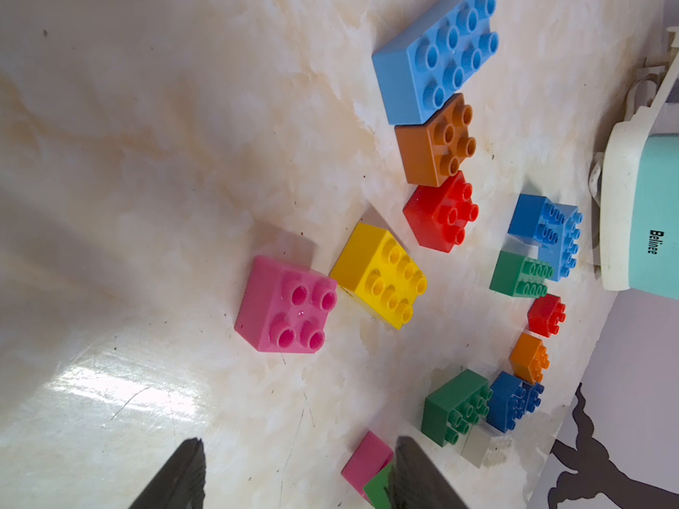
Figure out whether the yellow brick at pixel x=380, y=273 lies left or right of the hand. Answer in JSON.

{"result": "right"}

what in-plane offset gets the end effector aligned with the loose pink brick at pixel x=286, y=305 in the wrist cam view
In mm, please. Answer in JSON. Use signs: + is right and up.

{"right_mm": -3, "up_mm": 18}

In the approach direction, what's the distance between the fingertips and the loose pink brick at pixel x=286, y=305 in mm? Answer in JSON.

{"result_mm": 46}

